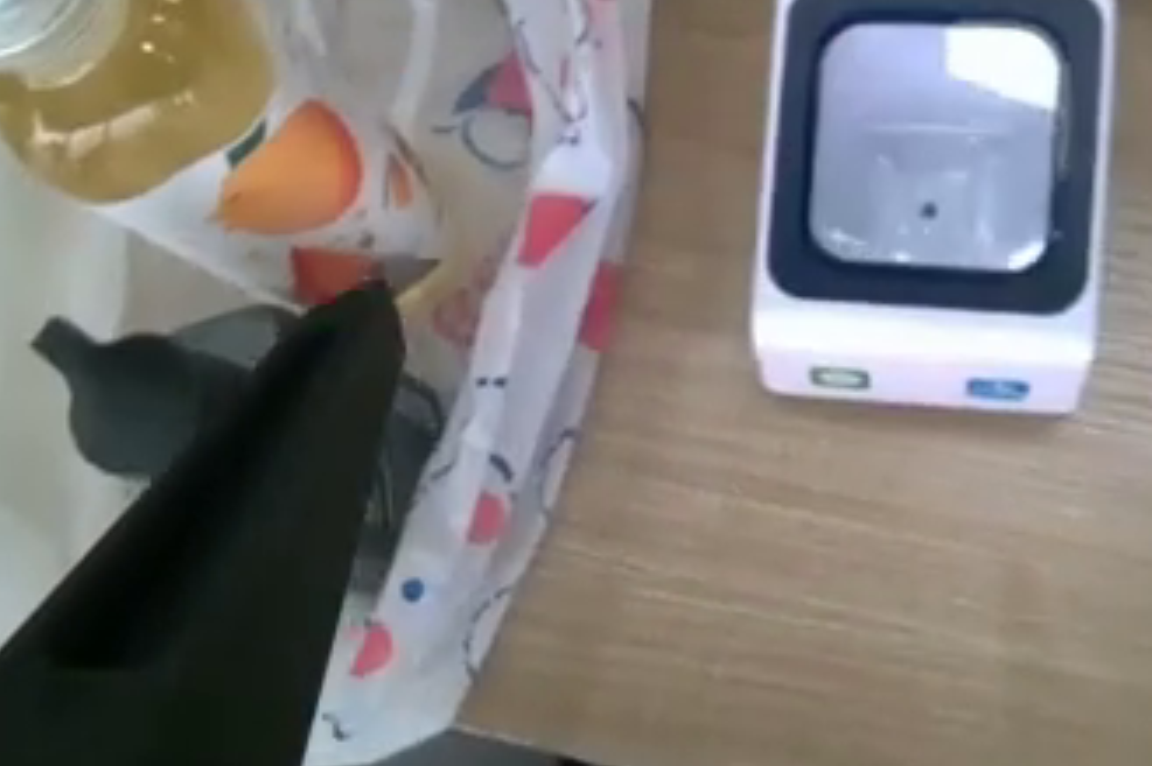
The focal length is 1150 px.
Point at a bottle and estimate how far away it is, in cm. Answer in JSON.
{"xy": [75, 1], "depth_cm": 23.0}
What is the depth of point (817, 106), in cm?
30.4
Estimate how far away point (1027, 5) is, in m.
0.298
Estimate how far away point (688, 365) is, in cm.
35.1
